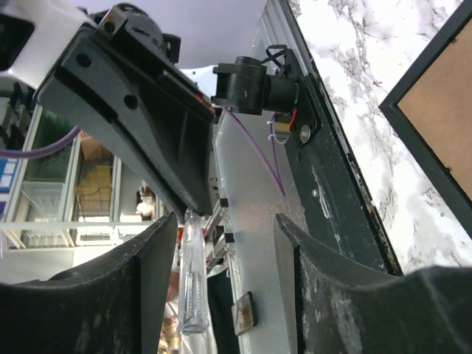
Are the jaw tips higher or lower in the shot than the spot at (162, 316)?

higher

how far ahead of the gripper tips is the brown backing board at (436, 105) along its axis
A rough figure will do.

about 14 centimeters

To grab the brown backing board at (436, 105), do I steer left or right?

right

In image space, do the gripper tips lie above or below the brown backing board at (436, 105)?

below

